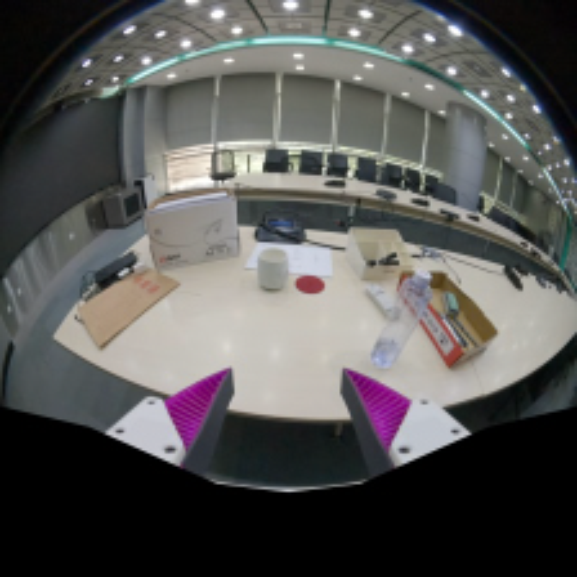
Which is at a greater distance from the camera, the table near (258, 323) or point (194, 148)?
Point (194, 148).
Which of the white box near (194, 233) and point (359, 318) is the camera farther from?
The white box near (194, 233).
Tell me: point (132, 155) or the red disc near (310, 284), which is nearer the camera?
The red disc near (310, 284).
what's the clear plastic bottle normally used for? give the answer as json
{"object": "clear plastic bottle", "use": "holding water or other drinks"}
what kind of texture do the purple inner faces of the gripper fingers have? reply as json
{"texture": "ridged"}
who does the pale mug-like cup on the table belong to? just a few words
can't tell from the photo
